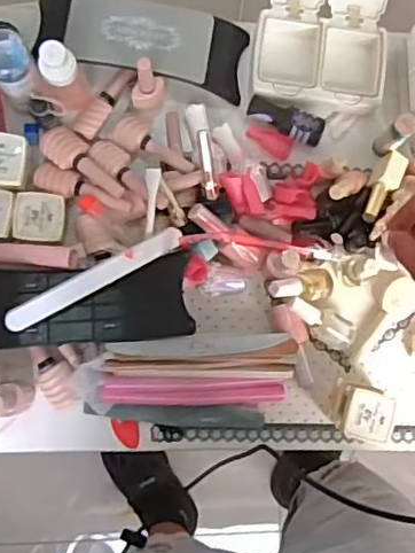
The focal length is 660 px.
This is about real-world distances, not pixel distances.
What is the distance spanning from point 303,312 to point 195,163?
0.180 meters

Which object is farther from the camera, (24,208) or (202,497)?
(202,497)

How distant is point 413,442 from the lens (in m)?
0.674

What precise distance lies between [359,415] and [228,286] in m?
0.176

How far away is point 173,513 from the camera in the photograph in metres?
1.293

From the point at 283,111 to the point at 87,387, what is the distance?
0.333 metres

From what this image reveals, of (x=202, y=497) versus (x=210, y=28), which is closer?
(x=210, y=28)

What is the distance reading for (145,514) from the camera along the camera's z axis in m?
1.304

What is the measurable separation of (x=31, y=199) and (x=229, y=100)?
223mm

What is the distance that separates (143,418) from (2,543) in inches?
35.93

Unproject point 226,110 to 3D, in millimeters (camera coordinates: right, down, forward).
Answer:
(21, -173, 687)

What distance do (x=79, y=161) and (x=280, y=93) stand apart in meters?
0.212

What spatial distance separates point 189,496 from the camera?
4.534 feet

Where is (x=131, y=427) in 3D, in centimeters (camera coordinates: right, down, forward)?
(-7.4, 14.8, 66.4)

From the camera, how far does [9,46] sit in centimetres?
58.5

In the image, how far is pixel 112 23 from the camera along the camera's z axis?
0.647m

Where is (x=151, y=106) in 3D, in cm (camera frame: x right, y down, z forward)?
(-5.5, -17.2, 66.8)

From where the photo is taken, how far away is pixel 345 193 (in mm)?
638

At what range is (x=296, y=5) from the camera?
67.2 centimetres

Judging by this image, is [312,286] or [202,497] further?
[202,497]

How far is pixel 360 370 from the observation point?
0.675 metres
